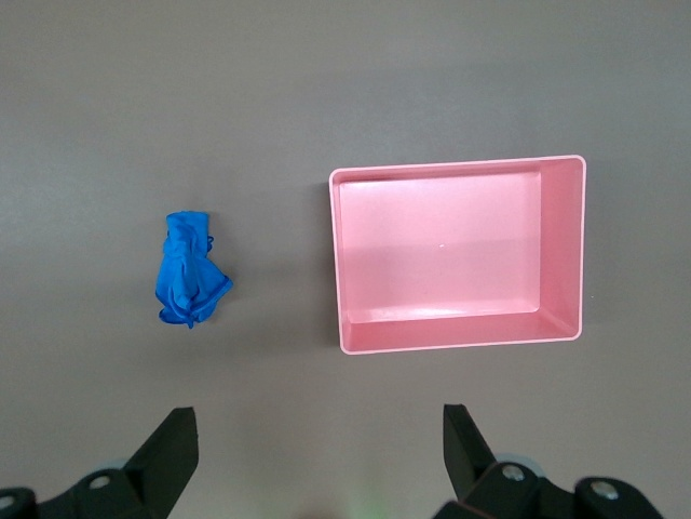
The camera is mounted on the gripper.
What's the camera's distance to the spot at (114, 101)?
591 millimetres

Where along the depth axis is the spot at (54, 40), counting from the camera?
577 millimetres

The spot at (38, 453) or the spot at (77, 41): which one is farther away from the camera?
the spot at (38, 453)

